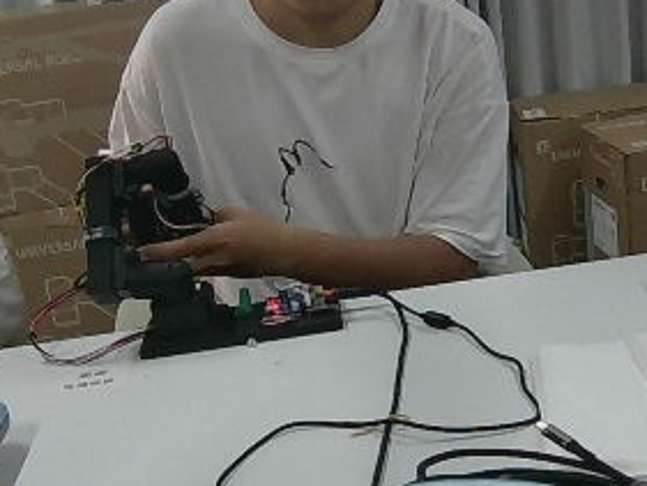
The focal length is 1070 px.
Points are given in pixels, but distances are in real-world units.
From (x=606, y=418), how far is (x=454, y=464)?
0.123 meters

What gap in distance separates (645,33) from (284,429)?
2.750m

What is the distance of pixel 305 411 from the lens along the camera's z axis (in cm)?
87.5

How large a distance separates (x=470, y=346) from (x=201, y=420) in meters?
0.247

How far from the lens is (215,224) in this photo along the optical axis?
120.1cm

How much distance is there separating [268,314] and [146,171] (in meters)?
0.222

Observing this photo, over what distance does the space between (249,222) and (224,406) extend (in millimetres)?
363

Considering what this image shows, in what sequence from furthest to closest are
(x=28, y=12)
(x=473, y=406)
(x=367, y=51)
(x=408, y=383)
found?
1. (x=28, y=12)
2. (x=367, y=51)
3. (x=408, y=383)
4. (x=473, y=406)

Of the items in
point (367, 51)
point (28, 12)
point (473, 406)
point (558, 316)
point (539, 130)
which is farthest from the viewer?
point (539, 130)

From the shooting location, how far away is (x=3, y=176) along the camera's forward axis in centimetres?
281.3

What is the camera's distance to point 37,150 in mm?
2807

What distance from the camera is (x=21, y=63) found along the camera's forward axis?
2.752 metres

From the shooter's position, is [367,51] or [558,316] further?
[367,51]

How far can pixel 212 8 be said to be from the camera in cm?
136.0

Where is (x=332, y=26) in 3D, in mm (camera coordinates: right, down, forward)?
(12, -261, 1314)

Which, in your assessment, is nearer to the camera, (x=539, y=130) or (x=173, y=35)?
(x=173, y=35)

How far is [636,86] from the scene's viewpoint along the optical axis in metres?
3.252

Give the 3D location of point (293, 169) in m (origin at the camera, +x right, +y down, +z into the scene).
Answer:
(-0.037, -0.092, 1.358)

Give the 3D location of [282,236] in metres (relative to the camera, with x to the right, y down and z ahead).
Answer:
(-0.048, -0.008, 1.254)

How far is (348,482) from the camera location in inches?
29.75

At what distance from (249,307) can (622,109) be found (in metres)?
2.183

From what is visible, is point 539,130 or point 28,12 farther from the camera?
point 539,130

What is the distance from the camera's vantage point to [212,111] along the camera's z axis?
1.350 meters
